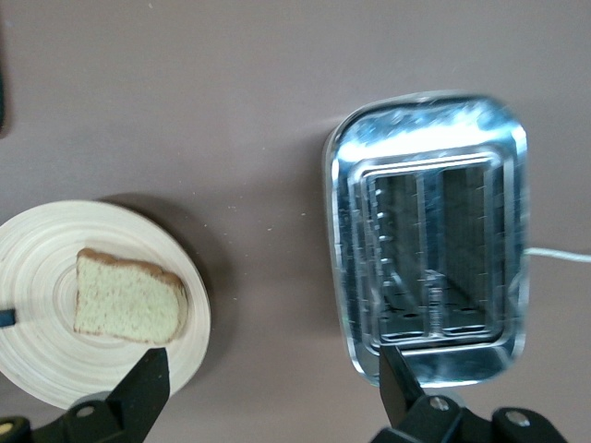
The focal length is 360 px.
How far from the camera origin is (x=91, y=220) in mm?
447

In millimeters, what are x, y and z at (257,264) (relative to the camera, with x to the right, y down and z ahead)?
(-54, 56, 480)

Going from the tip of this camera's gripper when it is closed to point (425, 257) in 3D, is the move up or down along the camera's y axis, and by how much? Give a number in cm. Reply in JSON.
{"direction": "up", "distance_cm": 3.2}

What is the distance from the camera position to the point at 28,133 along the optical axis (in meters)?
0.457

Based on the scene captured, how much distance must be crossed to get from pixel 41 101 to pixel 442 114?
1.559ft

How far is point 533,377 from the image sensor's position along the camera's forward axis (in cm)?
50.0

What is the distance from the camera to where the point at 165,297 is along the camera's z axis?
1.491ft

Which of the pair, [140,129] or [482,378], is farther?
[140,129]

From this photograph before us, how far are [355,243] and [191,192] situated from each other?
262 mm

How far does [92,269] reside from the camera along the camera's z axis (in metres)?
0.459

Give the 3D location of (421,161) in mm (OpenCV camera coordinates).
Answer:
(93, -47, 269)

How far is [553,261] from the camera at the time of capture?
0.465 meters

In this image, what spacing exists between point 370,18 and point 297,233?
0.271 metres

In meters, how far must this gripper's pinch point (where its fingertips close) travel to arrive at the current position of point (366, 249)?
0.143

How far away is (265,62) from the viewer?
42.7cm

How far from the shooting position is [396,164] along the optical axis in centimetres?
27.0

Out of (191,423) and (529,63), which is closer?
(529,63)

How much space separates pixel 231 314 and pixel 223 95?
0.290 meters

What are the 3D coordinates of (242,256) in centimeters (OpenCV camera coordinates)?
(-7.4, 4.4, 47.8)

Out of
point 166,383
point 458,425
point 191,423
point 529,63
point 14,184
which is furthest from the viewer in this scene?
point 191,423

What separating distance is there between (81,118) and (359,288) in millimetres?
406

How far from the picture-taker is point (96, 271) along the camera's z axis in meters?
0.459

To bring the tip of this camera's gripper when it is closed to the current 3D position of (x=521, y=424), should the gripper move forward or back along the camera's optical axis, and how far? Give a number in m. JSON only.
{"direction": "back", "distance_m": 0.072}

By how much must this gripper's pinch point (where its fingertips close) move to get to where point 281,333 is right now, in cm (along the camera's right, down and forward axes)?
(-1.2, 9.5, 33.5)

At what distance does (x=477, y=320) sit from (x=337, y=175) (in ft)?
0.585

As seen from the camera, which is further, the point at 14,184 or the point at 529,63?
the point at 14,184

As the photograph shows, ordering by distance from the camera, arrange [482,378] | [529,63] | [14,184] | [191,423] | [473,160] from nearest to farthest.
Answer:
[473,160]
[482,378]
[529,63]
[14,184]
[191,423]
